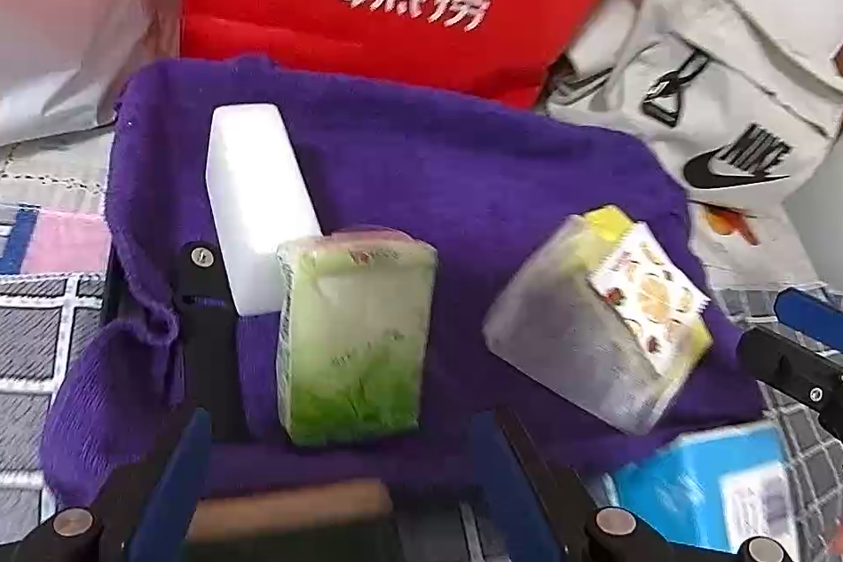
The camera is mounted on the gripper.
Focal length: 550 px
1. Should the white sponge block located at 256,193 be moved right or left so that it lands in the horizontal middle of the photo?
Right.
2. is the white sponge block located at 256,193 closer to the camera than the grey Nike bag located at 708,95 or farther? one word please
Closer.
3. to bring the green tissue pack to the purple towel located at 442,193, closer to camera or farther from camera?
Farther.
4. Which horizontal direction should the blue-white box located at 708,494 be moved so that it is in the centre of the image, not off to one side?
Left.
